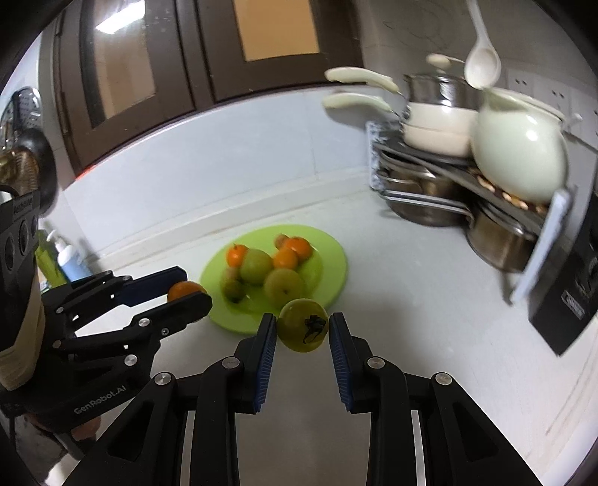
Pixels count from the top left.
<question>In this gripper camera view, is the yellow-green fruit at pixel (302, 324) narrow enough to fit between fingers that open to 1 cm? (Y/N)</question>
<answer>N</answer>
<question>depth check: moving the yellow-green fruit at pixel (302, 324) to the orange at pixel (285, 258), does it go closer to the camera or farther from it?</question>
<answer>Farther</answer>
<question>If the gripper picked up the green plate at pixel (322, 272), would it bring it closer to the camera or farther from the camera to place it at the yellow-green fruit at pixel (302, 324)?</question>
<answer>Closer</answer>
